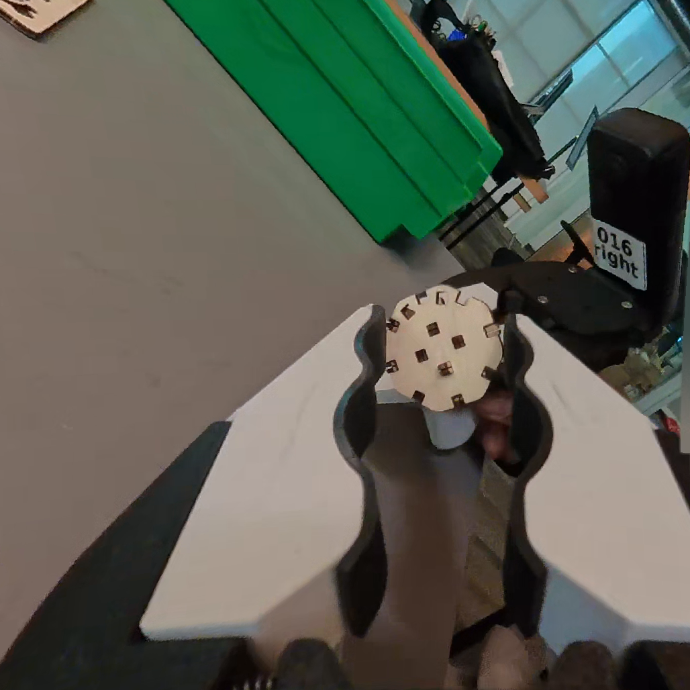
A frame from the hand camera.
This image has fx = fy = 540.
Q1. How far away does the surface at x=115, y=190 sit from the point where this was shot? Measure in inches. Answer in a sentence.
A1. The estimated depth of the surface at x=115, y=190 from the camera is 9.0 in.

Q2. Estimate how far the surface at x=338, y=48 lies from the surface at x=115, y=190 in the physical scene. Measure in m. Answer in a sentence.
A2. A straight line from the surface at x=115, y=190 to the surface at x=338, y=48 would be 0.205 m long.

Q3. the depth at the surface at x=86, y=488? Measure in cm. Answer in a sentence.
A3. Relative to the camera, the surface at x=86, y=488 sits at a depth of 14.3 cm.

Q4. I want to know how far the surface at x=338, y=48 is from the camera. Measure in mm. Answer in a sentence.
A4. Relative to the camera, the surface at x=338, y=48 sits at a depth of 362 mm.

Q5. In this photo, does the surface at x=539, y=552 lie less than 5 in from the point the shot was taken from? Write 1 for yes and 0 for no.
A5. 1

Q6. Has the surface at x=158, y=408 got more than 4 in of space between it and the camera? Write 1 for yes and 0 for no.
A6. 1

